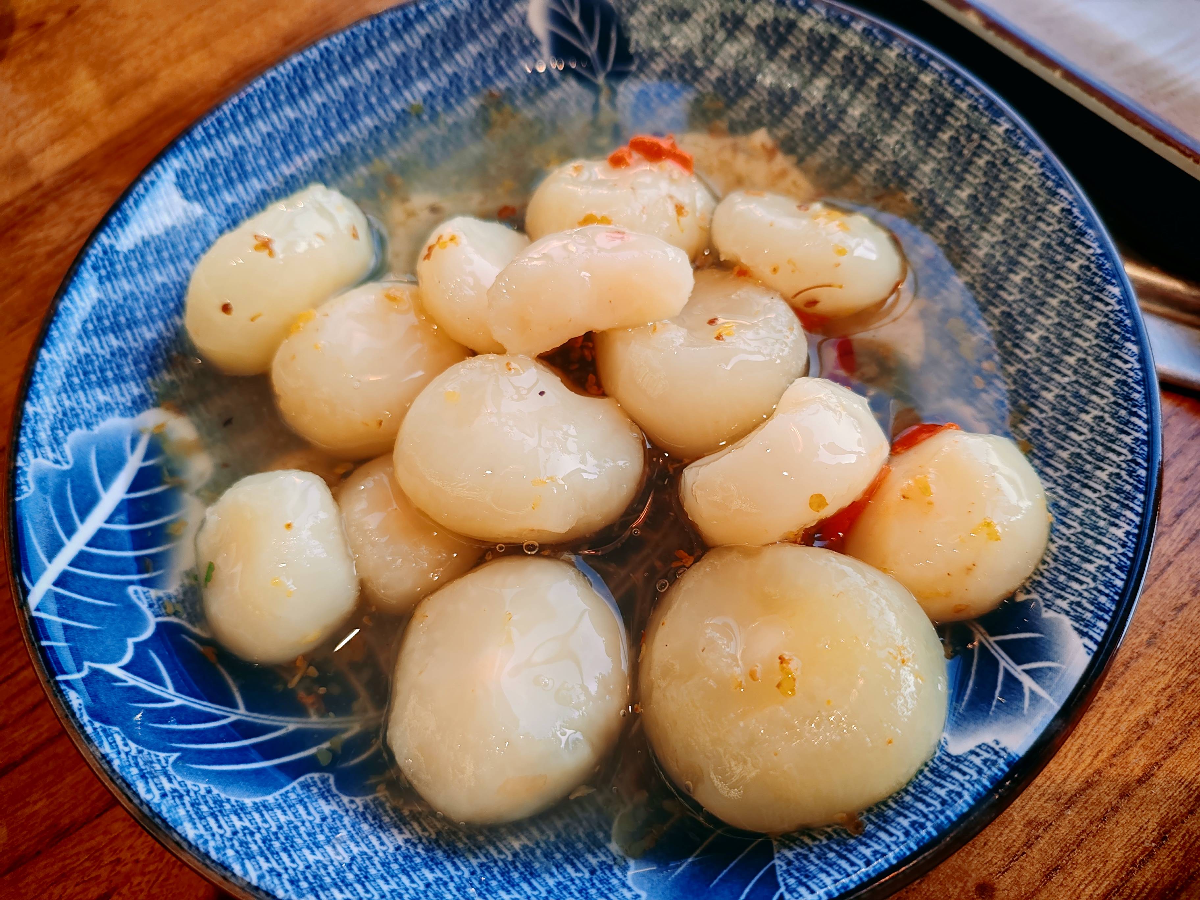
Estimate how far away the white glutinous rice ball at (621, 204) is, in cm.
17.6
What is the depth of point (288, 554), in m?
0.14
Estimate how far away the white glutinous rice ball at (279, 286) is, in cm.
17.2
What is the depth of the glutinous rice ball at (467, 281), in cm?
17.0
